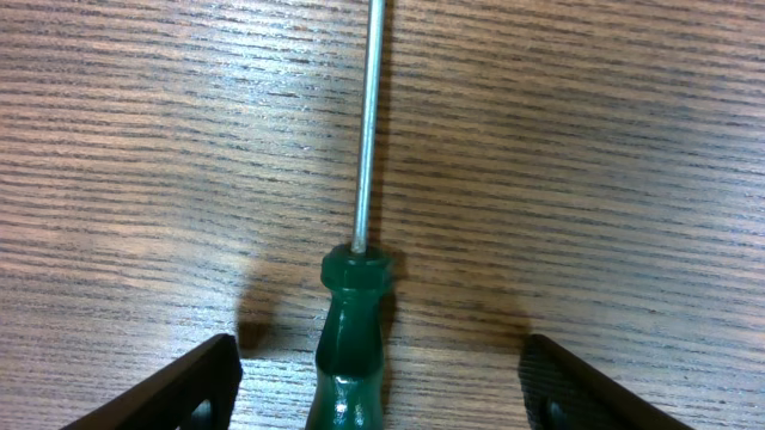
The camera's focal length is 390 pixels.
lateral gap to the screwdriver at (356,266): left by 0.2in
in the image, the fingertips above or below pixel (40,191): below
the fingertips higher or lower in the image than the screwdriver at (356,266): lower
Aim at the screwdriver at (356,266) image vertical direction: up
